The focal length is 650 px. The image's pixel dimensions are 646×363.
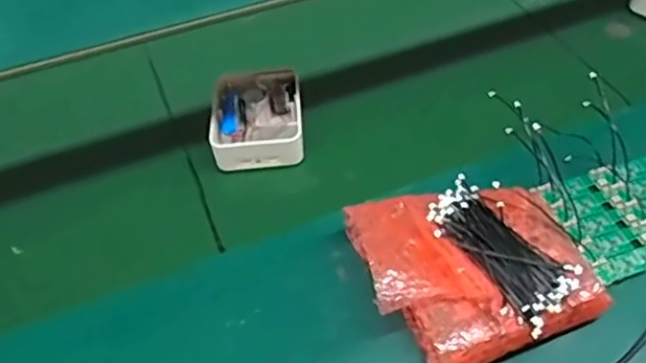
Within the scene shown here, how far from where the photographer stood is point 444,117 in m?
0.70

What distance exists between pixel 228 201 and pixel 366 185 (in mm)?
149

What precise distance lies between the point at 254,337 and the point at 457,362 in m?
0.18

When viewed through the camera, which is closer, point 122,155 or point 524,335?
point 524,335

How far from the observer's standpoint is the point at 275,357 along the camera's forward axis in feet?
1.90

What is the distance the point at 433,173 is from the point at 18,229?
43.8cm

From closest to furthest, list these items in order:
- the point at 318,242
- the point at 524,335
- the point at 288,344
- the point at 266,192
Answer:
the point at 524,335 → the point at 288,344 → the point at 318,242 → the point at 266,192

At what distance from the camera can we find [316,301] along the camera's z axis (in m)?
0.60

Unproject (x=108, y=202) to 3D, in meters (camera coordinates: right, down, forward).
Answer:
(-0.229, 0.022, 0.714)

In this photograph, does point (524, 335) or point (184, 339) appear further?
point (184, 339)

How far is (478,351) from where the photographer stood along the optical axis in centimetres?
52.9

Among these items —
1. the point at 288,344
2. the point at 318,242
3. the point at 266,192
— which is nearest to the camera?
the point at 288,344

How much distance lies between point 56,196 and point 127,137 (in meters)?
0.11

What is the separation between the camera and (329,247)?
25.20 inches

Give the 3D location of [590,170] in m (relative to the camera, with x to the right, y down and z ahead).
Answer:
(0.278, -0.011, 0.665)

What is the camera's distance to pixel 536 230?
1.930ft

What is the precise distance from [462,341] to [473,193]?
147mm

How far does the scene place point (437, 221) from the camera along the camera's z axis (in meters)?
0.58

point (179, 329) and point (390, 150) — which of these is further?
point (390, 150)

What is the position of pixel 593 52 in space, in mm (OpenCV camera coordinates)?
(348, -166, 819)

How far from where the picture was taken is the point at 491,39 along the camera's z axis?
877mm

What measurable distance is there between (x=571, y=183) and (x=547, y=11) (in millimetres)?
327

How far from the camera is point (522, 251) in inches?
21.87
